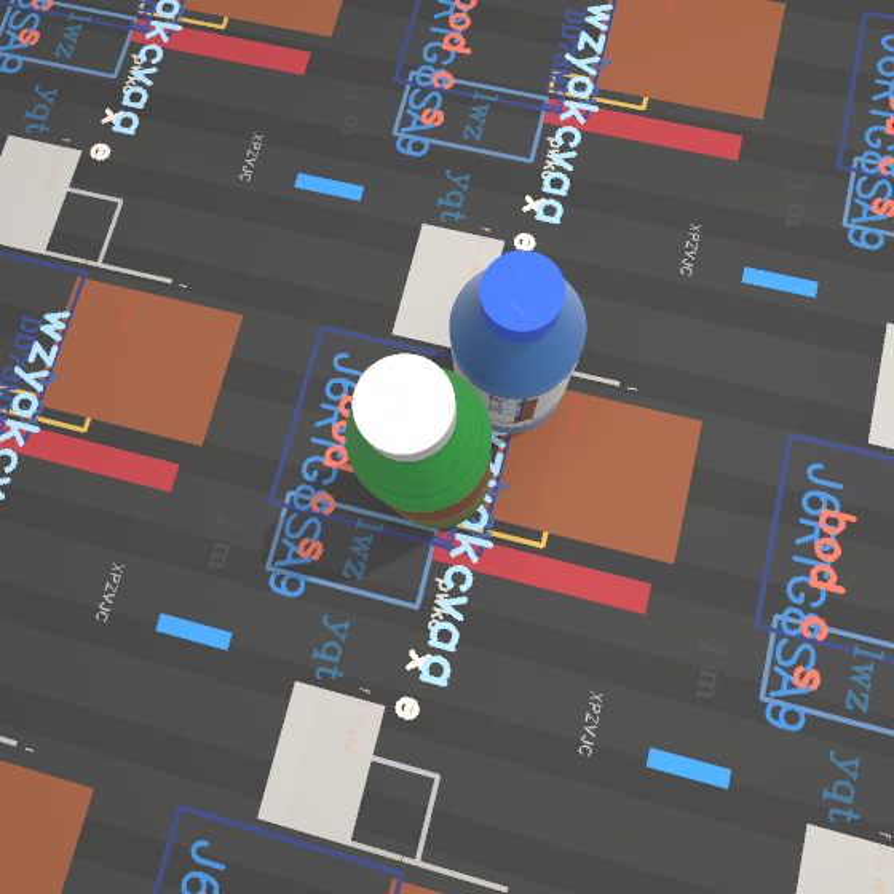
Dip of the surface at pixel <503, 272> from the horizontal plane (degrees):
0°
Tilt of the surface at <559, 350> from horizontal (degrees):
59°
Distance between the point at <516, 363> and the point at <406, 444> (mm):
81 mm
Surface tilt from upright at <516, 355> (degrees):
32°
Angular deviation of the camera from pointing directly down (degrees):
11°
